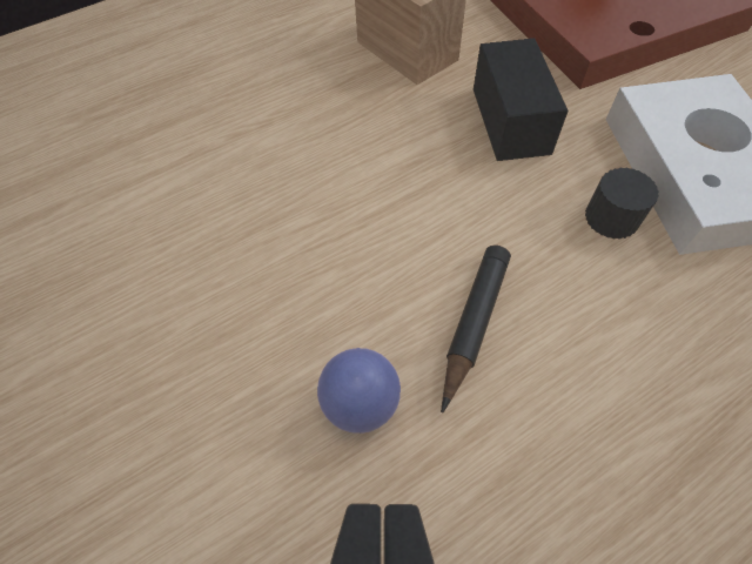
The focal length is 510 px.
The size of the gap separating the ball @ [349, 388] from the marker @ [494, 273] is 0.9in.
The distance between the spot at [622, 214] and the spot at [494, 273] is 3.5in.
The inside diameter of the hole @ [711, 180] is 0.4in.
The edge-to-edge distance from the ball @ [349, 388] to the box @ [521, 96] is 7.1in.
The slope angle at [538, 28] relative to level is 90°.
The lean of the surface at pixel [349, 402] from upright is 54°.
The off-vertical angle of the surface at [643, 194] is 90°.
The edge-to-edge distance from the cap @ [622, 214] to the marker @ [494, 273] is 2.5in.
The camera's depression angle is 59°.
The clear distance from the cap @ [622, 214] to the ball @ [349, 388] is 6.6in.
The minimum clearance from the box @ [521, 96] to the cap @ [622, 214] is 1.9in.
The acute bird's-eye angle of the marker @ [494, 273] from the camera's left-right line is 67°.
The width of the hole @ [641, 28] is 0.8in.
